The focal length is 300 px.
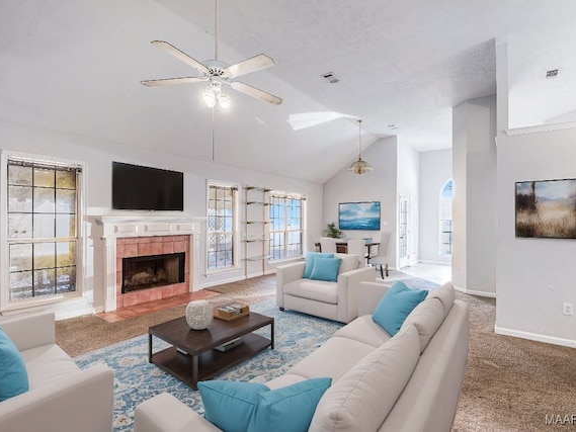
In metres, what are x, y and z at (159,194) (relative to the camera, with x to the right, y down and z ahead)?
(-2.19, -0.36, 5.05)

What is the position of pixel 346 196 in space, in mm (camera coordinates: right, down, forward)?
(1748, -572, 8861)

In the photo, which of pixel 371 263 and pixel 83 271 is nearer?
pixel 83 271

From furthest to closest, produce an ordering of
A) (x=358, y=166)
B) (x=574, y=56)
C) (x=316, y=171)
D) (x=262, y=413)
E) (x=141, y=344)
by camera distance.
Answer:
(x=316, y=171) → (x=358, y=166) → (x=574, y=56) → (x=141, y=344) → (x=262, y=413)

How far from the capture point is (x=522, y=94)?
194 inches

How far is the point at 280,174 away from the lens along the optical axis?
25.1 ft

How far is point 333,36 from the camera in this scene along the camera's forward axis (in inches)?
134

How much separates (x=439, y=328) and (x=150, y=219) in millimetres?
4416

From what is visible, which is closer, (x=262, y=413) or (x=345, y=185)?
(x=262, y=413)

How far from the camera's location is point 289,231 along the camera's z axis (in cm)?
830

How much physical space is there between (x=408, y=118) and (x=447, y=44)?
294 centimetres

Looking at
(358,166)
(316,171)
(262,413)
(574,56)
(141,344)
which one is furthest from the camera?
(316,171)

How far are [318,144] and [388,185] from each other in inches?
93.8

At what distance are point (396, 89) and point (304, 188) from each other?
4.10 meters

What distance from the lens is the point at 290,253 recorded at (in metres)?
8.36

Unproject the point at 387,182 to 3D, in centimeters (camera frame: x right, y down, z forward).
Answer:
(270, -91, 810)

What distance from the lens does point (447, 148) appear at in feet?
28.8

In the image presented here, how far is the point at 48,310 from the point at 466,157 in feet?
23.0

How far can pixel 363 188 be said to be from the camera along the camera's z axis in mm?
8512

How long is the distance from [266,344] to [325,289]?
47.0 inches

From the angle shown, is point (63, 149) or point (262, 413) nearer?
point (262, 413)

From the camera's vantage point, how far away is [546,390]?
93.9 inches

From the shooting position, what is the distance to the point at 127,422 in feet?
6.57
